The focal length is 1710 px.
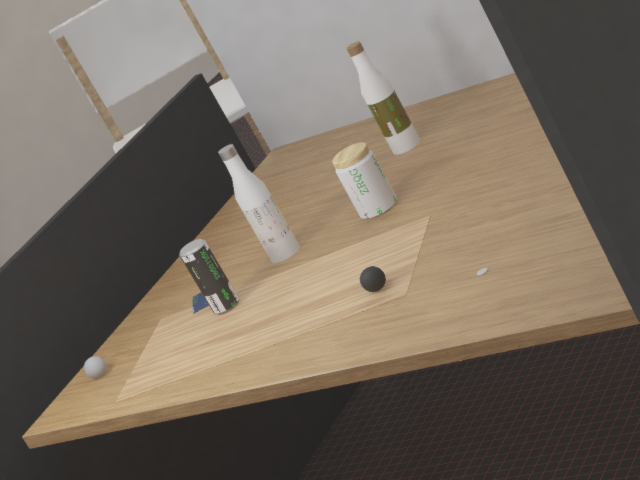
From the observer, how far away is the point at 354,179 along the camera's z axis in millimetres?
3073

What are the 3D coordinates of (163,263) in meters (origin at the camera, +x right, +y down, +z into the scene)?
(-0.325, 0.049, 3.558)

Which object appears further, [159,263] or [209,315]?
[159,263]

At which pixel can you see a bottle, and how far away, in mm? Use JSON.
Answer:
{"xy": [383, 103], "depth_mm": 3306}

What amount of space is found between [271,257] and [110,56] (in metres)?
2.141

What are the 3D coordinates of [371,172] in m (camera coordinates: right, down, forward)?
(0.092, -0.121, 3.075)

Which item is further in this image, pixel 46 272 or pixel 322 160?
pixel 322 160

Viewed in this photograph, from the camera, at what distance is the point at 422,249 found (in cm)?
286.9

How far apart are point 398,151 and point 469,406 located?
2.091 feet

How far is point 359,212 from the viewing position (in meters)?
3.115

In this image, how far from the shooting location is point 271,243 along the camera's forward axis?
313.7 cm

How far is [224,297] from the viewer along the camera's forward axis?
9.983 feet

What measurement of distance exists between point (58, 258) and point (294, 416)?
0.750 metres

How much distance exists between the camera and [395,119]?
331.9 centimetres

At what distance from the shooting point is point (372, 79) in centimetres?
329.6

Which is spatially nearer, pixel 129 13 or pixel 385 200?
pixel 385 200

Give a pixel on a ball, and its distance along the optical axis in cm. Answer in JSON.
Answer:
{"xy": [95, 367], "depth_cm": 306.3}

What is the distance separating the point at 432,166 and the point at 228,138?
2.482ft

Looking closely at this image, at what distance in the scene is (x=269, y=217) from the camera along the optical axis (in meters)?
3.120
